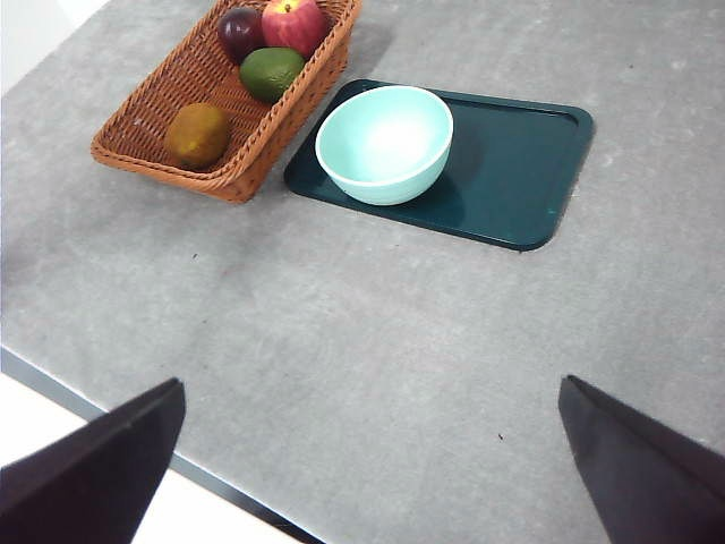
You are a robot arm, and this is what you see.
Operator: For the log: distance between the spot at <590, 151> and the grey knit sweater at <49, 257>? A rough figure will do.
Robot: grey knit sweater not visible
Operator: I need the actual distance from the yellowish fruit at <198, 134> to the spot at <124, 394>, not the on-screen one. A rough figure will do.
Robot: approximately 252 mm
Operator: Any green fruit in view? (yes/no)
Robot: yes
